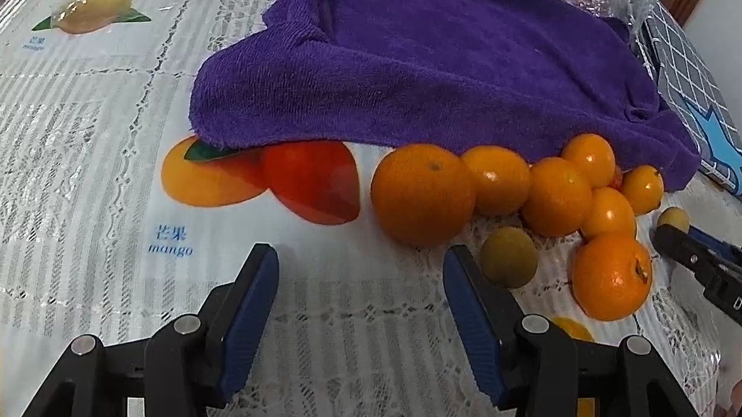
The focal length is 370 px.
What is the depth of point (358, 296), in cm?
12.7
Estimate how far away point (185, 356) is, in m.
0.061
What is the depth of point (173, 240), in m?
0.120
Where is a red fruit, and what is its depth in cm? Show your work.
Pixel: (311, 178)
Opposite edges: (268, 186), (358, 180)
Size in the image = √((358 − 268)² + (186 − 180)²) = 90 px
Real size ≈ 3.8 cm
Distance from the camera = focal length × real size / size in the image = 370 × 3.8 / 90 = 15.6 cm
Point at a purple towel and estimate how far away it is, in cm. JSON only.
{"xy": [389, 40], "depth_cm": 23.1}
